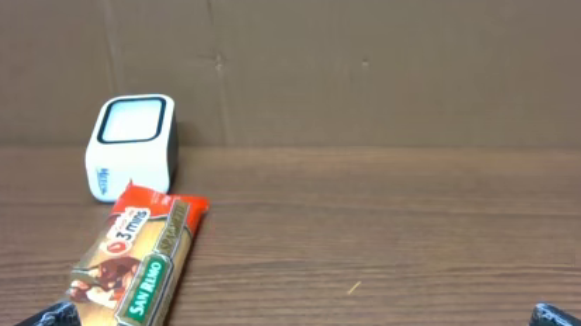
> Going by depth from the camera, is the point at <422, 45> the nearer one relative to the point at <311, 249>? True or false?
False.
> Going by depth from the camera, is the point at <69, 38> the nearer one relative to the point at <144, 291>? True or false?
False.
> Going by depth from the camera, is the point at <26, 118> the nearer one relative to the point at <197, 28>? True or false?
False.
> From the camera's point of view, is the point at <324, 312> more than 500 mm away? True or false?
False.
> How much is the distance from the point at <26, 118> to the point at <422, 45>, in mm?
~585 mm.
